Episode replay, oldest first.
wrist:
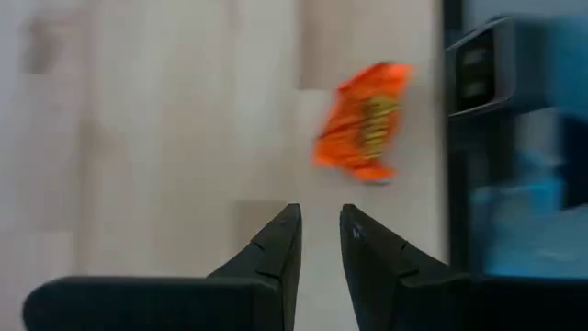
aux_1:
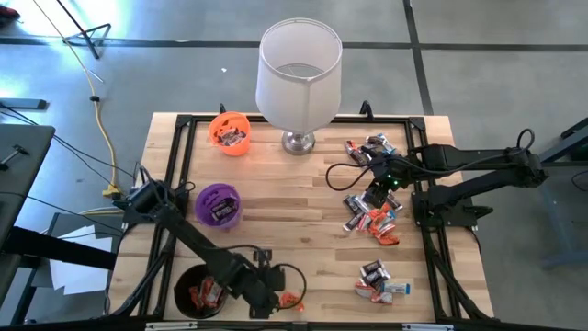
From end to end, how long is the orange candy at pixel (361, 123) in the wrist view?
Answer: 6.4 centimetres.
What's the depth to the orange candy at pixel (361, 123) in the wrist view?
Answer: 17.2 centimetres.
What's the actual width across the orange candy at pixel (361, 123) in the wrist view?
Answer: 4.2 centimetres.
